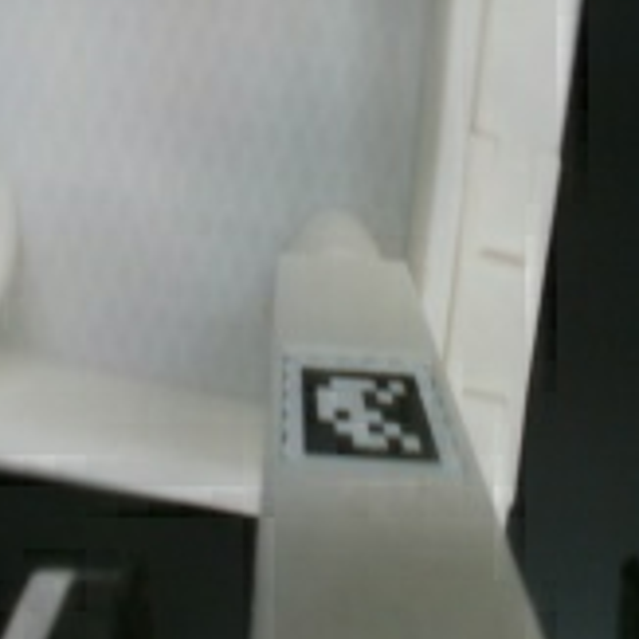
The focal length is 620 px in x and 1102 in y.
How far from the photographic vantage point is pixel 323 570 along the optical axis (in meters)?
0.07

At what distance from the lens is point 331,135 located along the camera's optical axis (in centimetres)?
16.7

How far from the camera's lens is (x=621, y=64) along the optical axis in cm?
16.7

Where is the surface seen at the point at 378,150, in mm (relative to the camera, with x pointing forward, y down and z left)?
(168, -26, -16)

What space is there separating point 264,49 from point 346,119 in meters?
0.02

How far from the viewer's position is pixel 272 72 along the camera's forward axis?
0.16m

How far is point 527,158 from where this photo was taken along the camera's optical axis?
0.14 meters

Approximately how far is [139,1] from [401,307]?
84 millimetres

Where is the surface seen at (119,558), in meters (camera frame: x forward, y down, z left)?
(0.189, 0.040, 0.060)

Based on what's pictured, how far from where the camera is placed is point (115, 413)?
0.17m

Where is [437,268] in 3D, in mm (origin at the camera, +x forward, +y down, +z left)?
(147, -7, -28)

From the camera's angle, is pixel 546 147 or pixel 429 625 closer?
pixel 429 625

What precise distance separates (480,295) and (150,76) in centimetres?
9.1

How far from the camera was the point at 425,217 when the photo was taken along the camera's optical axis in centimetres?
15.2

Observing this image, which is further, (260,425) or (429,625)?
(260,425)

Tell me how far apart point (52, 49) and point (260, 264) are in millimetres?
62

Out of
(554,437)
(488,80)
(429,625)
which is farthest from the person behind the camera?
(554,437)

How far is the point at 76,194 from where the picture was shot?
6.64 inches

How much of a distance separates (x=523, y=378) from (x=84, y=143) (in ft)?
0.39

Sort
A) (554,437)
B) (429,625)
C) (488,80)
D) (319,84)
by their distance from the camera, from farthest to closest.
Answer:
(554,437) → (319,84) → (488,80) → (429,625)

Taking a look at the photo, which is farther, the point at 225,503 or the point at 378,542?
the point at 225,503

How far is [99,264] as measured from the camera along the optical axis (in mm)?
172

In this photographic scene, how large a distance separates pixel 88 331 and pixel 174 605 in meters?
0.05
